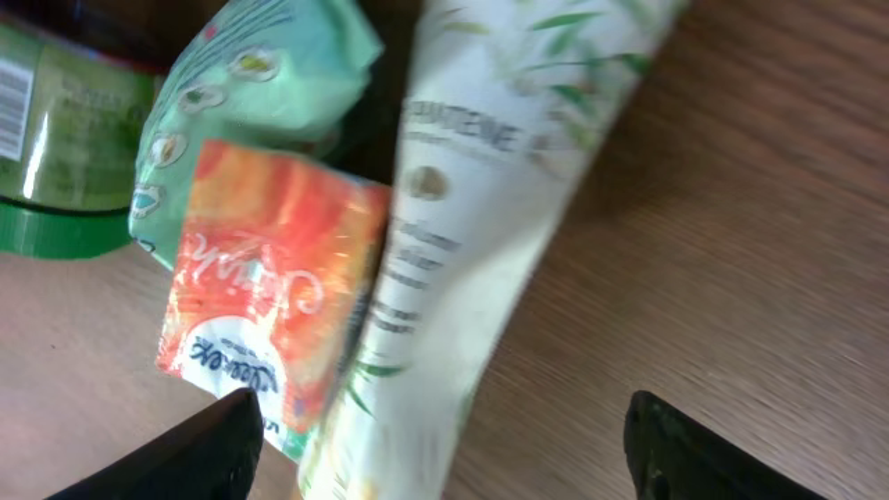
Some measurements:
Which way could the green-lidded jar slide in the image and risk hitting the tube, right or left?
right
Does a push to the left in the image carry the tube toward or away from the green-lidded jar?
toward
